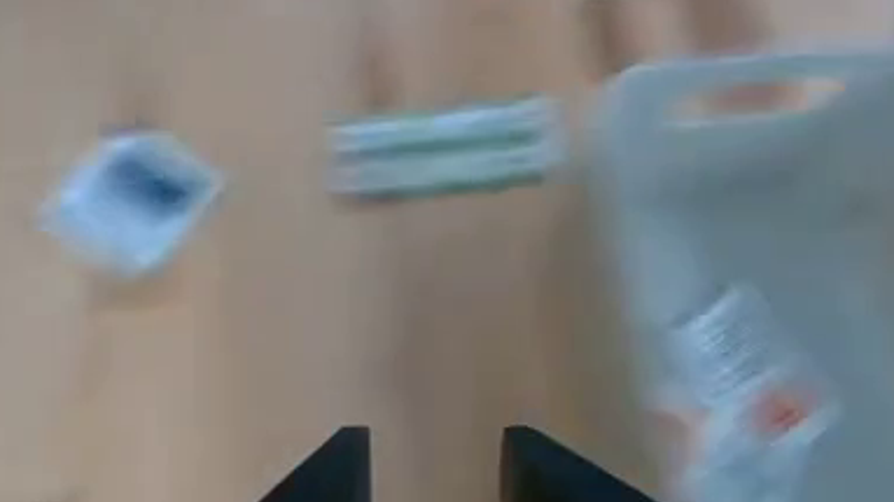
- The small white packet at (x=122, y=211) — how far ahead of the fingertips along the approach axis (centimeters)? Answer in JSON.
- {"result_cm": 19.5}
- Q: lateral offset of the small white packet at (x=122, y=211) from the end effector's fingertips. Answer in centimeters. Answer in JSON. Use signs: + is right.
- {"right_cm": -10.9}
